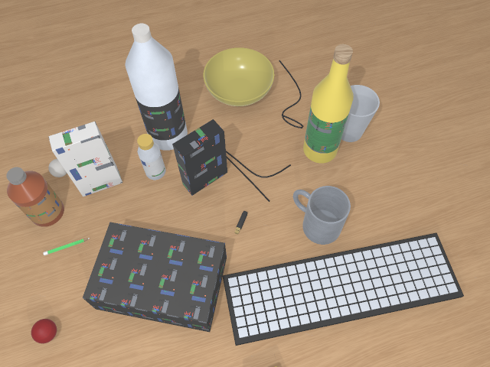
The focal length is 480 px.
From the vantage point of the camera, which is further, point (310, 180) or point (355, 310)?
point (310, 180)

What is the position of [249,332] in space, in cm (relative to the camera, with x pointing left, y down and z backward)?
(-0.8, 26.9, -85.4)

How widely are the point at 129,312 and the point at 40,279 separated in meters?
0.21

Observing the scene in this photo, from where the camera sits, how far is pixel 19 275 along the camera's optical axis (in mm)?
924

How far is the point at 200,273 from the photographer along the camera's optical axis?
839 mm

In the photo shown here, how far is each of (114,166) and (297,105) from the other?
44.3cm

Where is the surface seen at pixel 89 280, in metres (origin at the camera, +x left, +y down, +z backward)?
(0.272, 0.171, -0.834)

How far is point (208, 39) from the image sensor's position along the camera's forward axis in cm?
122.2

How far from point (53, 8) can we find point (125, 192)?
0.62m

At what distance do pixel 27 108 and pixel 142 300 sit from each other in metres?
0.59

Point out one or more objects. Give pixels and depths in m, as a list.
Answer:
- cup (360, 107): 1.047 m

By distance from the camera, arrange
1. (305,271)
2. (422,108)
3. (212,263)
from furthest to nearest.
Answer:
(422,108), (305,271), (212,263)

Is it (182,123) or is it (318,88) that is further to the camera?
(182,123)

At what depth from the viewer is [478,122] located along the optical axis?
42.87 inches

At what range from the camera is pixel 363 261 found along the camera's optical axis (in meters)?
0.92

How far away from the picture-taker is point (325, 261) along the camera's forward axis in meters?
0.92

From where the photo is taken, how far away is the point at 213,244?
2.838ft

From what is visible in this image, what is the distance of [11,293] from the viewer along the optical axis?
0.91 meters
